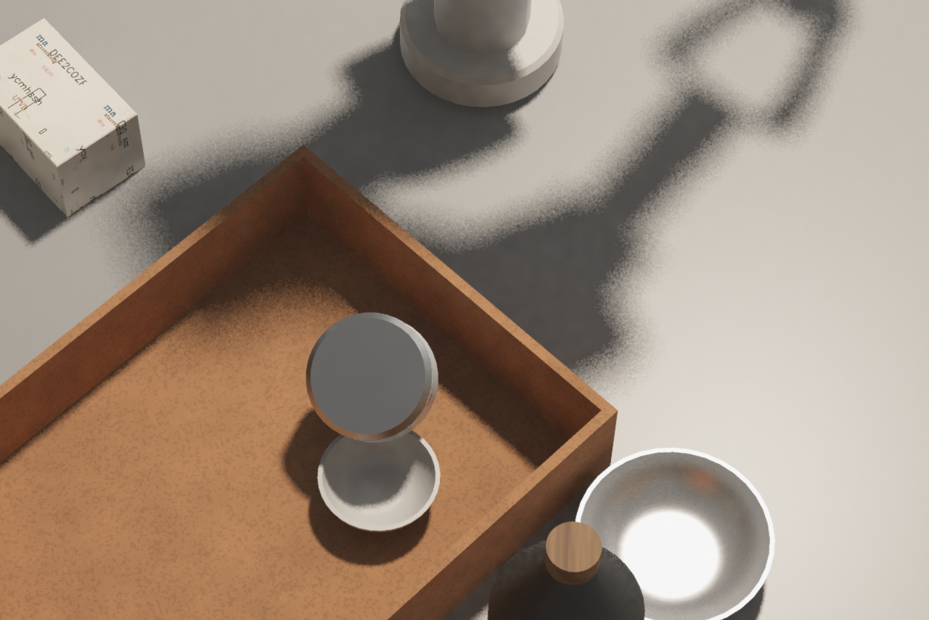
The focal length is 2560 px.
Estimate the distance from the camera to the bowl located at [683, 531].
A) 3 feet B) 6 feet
B)

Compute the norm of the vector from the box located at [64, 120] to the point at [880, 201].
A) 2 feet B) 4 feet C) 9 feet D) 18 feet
A)

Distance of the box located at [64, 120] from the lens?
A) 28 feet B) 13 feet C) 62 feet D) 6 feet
D)

